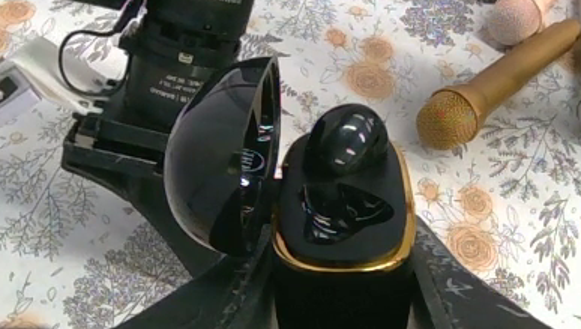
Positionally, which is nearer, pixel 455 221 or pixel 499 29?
pixel 455 221

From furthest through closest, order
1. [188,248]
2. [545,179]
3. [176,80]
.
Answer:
[545,179]
[188,248]
[176,80]

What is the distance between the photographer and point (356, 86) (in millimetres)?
554

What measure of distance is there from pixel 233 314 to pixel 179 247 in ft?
1.040

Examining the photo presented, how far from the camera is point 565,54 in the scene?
61.8cm

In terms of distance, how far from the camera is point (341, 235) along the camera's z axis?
3.89 inches

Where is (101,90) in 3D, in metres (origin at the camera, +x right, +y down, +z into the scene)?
(-0.107, -0.042, 0.380)

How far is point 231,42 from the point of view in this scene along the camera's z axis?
349mm

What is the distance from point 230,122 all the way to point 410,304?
1.67 inches

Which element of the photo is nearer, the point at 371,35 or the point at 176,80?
the point at 176,80

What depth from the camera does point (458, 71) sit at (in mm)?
584

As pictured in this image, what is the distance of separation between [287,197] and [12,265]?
14.66 inches

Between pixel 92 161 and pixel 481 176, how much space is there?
12.15 inches

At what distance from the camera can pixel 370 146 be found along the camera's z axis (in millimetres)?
112

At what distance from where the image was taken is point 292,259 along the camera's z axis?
0.316 ft

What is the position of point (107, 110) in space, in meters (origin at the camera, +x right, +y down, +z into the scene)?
(-0.098, -0.029, 0.359)

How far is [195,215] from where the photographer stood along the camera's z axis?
9.3 centimetres

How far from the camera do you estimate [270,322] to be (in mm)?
112

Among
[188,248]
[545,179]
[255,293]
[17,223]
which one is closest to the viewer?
[255,293]

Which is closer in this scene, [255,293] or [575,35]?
[255,293]

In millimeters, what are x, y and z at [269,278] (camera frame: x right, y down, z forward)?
(-3, 19, 108)

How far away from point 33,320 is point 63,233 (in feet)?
0.198

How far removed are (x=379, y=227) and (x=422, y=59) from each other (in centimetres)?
50.8
